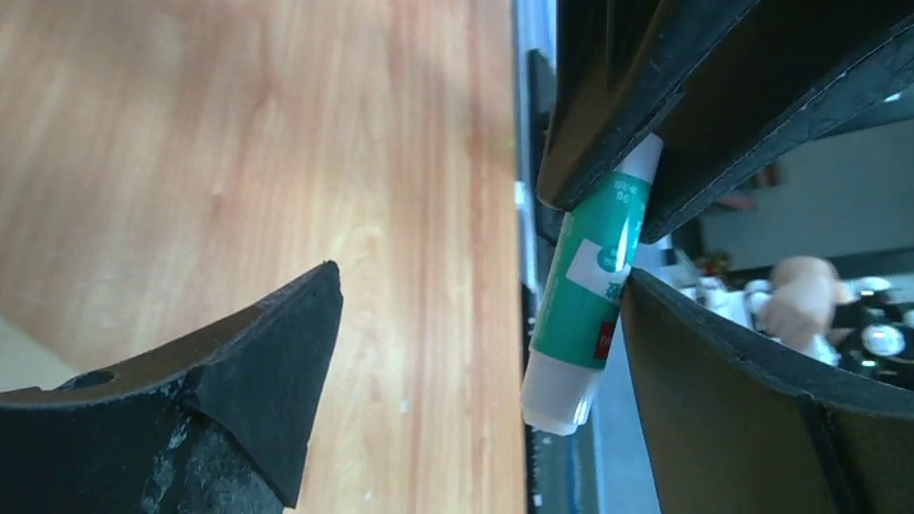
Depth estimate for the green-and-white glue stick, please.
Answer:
13.2 centimeters
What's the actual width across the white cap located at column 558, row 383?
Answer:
1.6 centimeters
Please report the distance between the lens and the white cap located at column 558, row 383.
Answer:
13.1 centimeters
